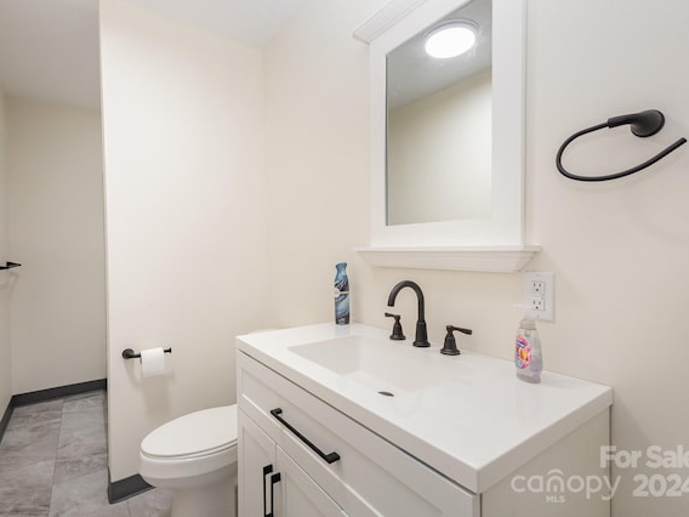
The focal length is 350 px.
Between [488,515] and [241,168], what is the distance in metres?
2.08

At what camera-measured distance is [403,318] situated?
1.34 m

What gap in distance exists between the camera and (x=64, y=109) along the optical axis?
2.99 m

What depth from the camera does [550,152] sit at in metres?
0.93

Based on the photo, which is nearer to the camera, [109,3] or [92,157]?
[109,3]

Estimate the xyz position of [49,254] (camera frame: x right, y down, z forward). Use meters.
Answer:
(-2.49, -0.04, 2.93)

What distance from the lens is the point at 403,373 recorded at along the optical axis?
1.15 m

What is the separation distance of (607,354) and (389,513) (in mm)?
612

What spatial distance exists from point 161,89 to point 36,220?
195 cm

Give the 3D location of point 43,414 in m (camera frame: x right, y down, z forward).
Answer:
(-2.32, 1.20, 2.67)

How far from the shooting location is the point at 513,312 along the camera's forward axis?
1016mm

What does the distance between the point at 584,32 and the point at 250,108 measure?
1831 mm

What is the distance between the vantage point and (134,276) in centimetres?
180

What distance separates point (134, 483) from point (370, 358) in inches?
58.6

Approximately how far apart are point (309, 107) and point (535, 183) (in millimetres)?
1246

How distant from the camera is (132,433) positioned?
1.79 meters

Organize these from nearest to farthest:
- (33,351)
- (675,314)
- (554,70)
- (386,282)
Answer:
(675,314) < (554,70) < (386,282) < (33,351)

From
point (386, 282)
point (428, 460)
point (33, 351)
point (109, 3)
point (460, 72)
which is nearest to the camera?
point (428, 460)

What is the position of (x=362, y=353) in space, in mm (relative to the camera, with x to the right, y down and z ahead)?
(63, 352, 1316)

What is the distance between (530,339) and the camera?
34.0 inches

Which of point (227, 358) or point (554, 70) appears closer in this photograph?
point (554, 70)

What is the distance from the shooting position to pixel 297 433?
3.05 ft

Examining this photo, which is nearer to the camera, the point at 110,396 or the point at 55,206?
the point at 110,396
